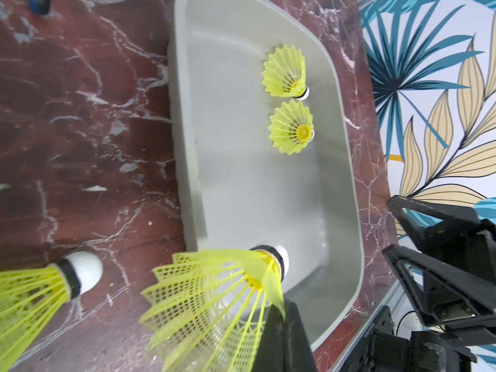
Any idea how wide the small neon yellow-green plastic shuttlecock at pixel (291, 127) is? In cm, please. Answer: 6.0
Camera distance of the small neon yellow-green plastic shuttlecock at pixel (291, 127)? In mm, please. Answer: 333
